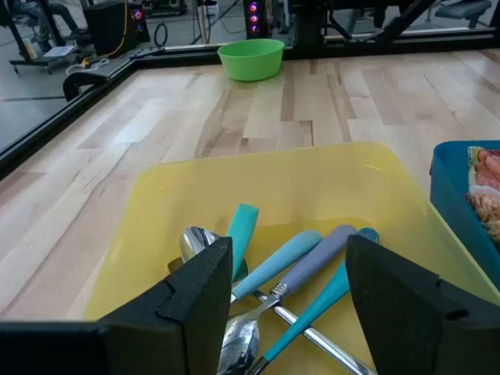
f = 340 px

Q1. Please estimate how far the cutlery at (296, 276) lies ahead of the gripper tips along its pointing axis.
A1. 96 mm

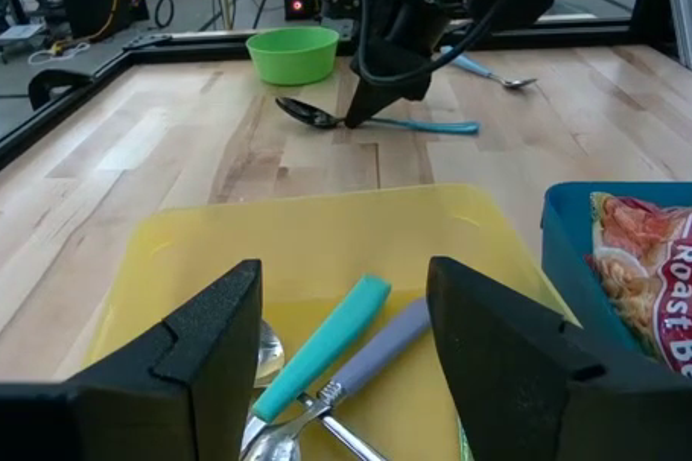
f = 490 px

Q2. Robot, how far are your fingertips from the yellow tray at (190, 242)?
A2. 169 mm

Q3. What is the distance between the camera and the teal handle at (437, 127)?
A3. 479 mm

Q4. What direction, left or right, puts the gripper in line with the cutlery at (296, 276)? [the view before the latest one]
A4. Right

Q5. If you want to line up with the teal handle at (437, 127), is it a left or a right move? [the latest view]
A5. Right

